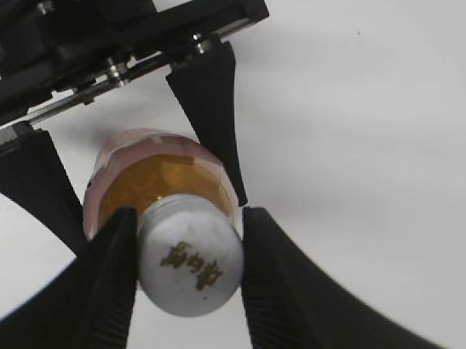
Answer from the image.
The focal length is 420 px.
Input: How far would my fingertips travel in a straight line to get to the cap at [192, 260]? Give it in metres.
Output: 0.014 meters
